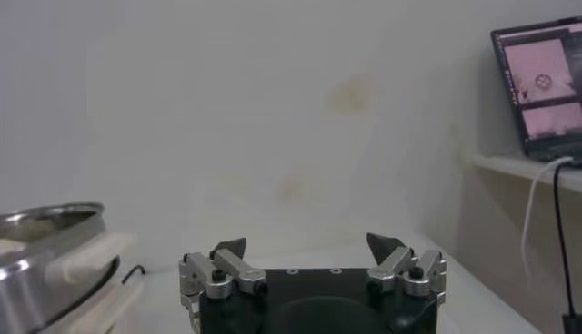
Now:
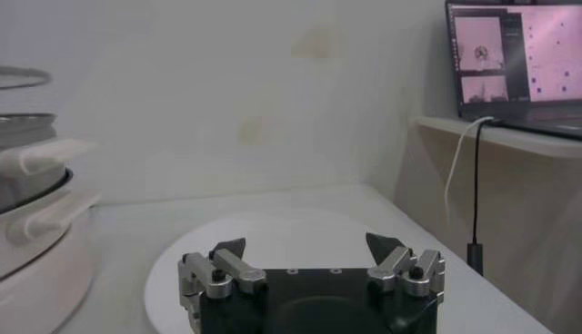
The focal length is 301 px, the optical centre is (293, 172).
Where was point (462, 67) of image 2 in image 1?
[521, 100]
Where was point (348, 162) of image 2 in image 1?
[400, 212]
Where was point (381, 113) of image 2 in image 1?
[431, 158]
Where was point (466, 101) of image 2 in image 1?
[532, 137]
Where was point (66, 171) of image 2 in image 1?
[113, 261]
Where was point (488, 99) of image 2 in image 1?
[561, 131]
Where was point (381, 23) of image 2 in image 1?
[420, 65]
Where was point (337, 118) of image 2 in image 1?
[383, 168]
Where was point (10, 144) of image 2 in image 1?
[57, 254]
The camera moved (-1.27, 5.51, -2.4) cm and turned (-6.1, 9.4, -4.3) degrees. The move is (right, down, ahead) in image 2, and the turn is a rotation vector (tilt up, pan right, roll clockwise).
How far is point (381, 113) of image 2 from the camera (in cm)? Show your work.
Same point in image 1: (431, 158)
Lens distortion: small
Without the rotation = (431, 158) rotated by (6.1, -9.4, 4.3) degrees = (378, 135)
Disparity in y = 135 − 113 = 22 px
Pixels from centre = 135 − 172 = -37 px
Depth = (focal length × move down − pixels from centre × move ahead) / disparity = (301 × 5.51 − (-37) × (-2.4)) / 22 = (1658.51 − 88.8) / 22 = 1569.71 / 22 = 71.4 cm
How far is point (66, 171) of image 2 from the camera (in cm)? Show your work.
Same point in image 1: (113, 261)
Lens distortion: small
Without the rotation = (113, 261) rotated by (6.1, -9.4, 4.3) degrees = (38, 219)
Disparity in y = 219 − 171 = 48 px
Pixels from centre = 219 − 172 = 47 px
Depth = (focal length × move down − pixels from centre × move ahead) / disparity = (301 × 5.51 − 47 × (-2.4)) / 48 = (1658.51 − (-112.8)) / 48 = 1771.31 / 48 = 36.9 cm
